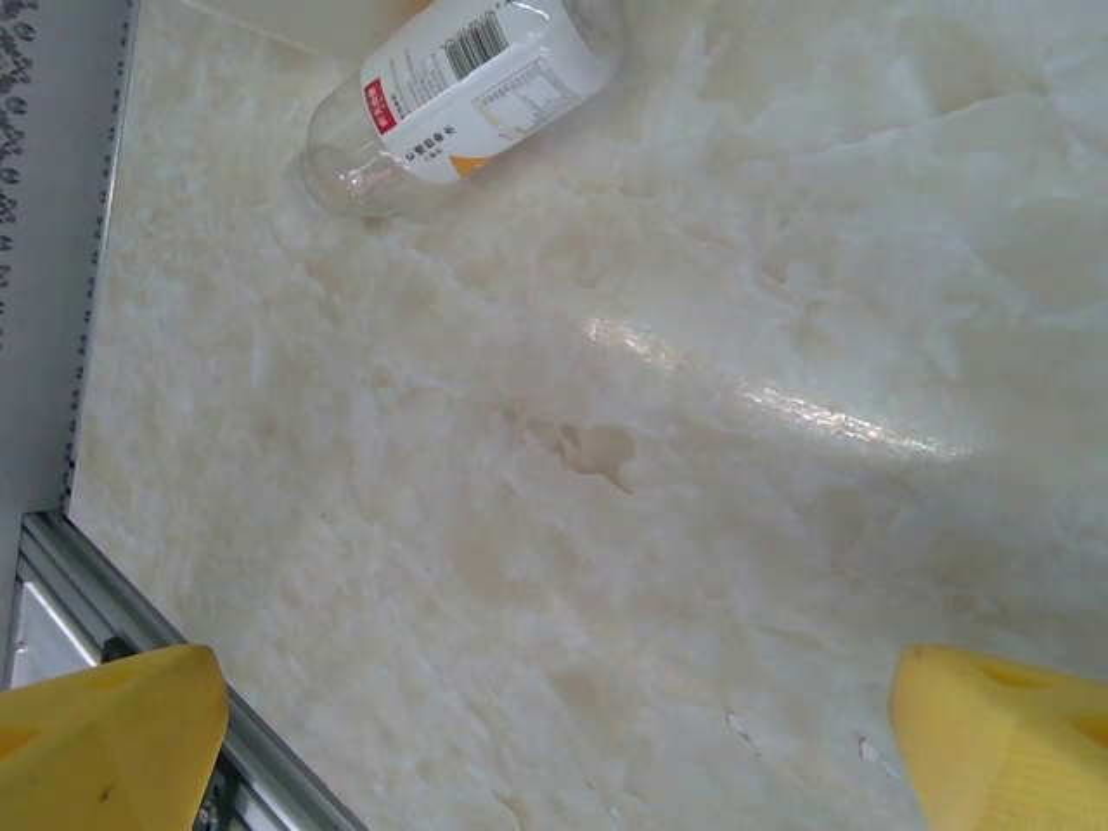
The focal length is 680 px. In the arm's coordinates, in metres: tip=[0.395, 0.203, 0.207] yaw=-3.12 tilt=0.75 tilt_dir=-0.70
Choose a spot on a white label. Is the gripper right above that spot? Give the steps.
White label: pixel (478, 73)
Where the gripper would land: (853, 522)
Gap right in the picture: about -0.126 m
Gap up in the picture: about 0.179 m
Picture right, in the arm's axes = (cos(yaw), sin(yaw)) = (cos(-3.12), sin(-3.12)) = (-1.000, -0.022)
Picture up, in the arm's axes = (-sin(yaw), cos(yaw)) = (0.022, -1.000)
Move = gap right * picture right + gap up * picture up = -0.126 * (-1.000, -0.022) + 0.179 * (0.022, -1.000) = (0.130, -0.176) m
Target = tip + move = (0.395, 0.203) + (0.130, -0.176) = (0.525, 0.027) m
Length of the move = sqrt(0.130^2 + (-0.176)^2) = 0.219 m
Lined up (within 0.02 m)? 0.219 >= 0.02, so no
